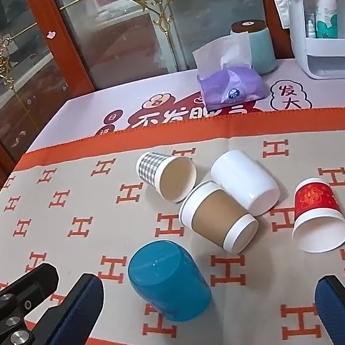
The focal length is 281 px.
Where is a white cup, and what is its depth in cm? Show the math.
Pixel: (246, 180)
Edges: (219, 157), (274, 205)
Span in the image = √((274 - 219)² + (205 - 157)²) = 73 px
Actual span ≈ 10.8 cm
Depth = focal length · actual span / span in the image = 281 · 10.8 / 73 = 41.6 cm
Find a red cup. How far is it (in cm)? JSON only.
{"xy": [317, 214], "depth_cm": 30.7}
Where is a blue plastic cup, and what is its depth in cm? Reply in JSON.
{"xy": [168, 281], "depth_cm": 26.4}
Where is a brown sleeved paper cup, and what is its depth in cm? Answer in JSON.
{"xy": [218, 216], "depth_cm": 35.1}
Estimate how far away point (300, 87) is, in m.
0.613
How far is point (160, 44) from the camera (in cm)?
77.5
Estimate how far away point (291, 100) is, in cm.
58.3
